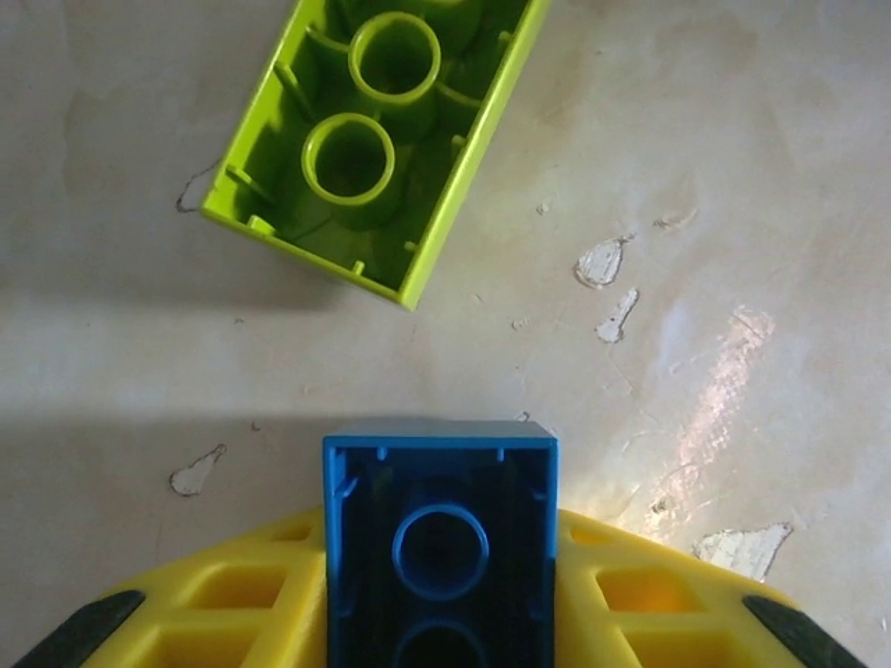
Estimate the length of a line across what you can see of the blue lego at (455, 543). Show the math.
True size ≈ 3.0 cm
Edges: (327, 543), (554, 543)
Size in the image = 554 - 327 = 227 px
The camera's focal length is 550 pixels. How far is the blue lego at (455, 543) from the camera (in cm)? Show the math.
Depth = focal length * true size / size in the image = 550 * 3.0 / 227 = 7.3 cm
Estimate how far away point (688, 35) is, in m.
0.10
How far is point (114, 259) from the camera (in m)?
0.10
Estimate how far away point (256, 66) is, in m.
0.10
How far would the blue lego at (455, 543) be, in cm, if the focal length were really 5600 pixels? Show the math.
Depth = focal length * true size / size in the image = 5600 * 3.0 / 227 = 74.0 cm
